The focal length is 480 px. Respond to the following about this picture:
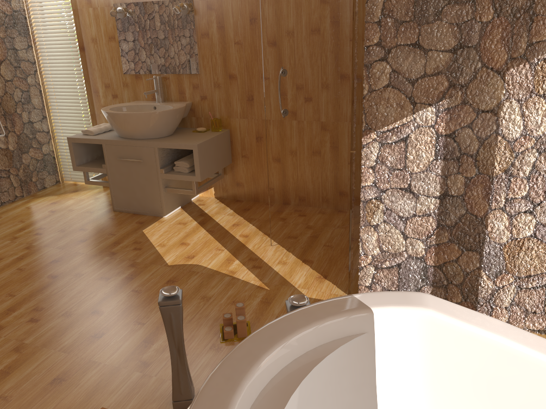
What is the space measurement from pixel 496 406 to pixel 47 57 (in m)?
4.24

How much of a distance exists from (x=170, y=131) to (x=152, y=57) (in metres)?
0.65

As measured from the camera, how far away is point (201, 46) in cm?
354

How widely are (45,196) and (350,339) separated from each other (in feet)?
12.3

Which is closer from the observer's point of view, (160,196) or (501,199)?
(501,199)

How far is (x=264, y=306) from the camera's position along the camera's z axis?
2.40 metres

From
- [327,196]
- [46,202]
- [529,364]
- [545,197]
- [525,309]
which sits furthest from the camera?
[46,202]

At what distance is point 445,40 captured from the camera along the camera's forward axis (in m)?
1.82

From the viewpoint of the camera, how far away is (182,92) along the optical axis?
3732mm

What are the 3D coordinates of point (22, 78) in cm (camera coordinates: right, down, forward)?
(-208, -105, 400)

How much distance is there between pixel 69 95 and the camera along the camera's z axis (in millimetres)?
4145

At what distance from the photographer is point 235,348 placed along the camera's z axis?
989 millimetres

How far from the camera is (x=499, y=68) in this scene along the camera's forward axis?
1.79 meters

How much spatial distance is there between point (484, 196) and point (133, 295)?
178 cm

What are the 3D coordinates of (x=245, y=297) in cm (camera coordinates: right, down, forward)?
(-14, 48, 248)

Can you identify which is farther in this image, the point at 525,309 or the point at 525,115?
the point at 525,309

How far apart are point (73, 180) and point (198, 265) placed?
224cm

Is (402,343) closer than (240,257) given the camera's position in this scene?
Yes

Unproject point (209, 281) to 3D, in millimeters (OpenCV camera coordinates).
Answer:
(-347, 425, 2653)

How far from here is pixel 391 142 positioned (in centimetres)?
203

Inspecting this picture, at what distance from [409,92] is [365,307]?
1120mm

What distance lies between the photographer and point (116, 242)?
3191 millimetres

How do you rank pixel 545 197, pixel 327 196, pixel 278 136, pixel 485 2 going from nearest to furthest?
pixel 485 2 → pixel 545 197 → pixel 278 136 → pixel 327 196
